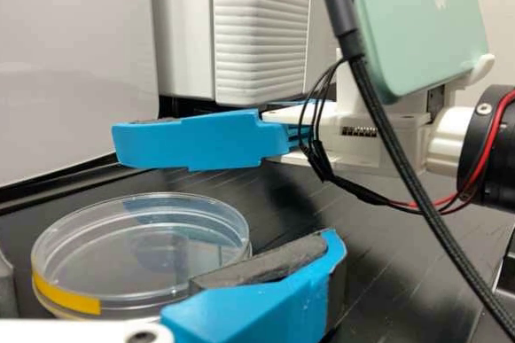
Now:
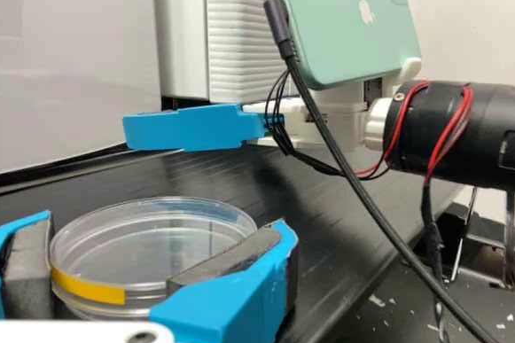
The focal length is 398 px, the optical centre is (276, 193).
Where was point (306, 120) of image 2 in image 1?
[342, 133]
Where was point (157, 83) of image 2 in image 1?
[153, 80]
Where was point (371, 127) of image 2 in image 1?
[439, 146]
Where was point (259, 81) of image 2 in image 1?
[271, 78]
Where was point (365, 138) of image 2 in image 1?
[428, 160]
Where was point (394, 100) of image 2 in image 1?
[477, 113]
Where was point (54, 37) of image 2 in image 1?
[26, 26]
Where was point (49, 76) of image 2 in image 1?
[20, 75]
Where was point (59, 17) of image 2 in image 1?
[33, 1]
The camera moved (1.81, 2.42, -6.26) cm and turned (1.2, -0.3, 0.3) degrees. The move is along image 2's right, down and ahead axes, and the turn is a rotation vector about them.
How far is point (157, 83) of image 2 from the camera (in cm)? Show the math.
Match in image 1: (153, 80)
Lens distortion: small
Corrected for the turn = (153, 80) rotated by (-1.2, 0.3, -0.3) degrees = (155, 90)
Parallax in y = 90 - 83 = 7 px, too small to triangulate
Depth by eye ~ 44.6 cm
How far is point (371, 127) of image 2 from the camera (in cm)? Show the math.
Match in image 1: (439, 146)
Lens distortion: small
Corrected for the turn = (439, 146) rotated by (-1.2, 0.3, -0.3) degrees = (441, 153)
Parallax in x = 441 - 371 = 70 px
Pixels from centre = 441 - 276 = 165 px
Depth = (focal length * move right - pixels from centre * move ahead) / parallax = (398 * 1.81 - 165 * (-6.26)) / 70 = (720.38 - (-1032.9)) / 70 = 1753.28 / 70 = 25.0 cm
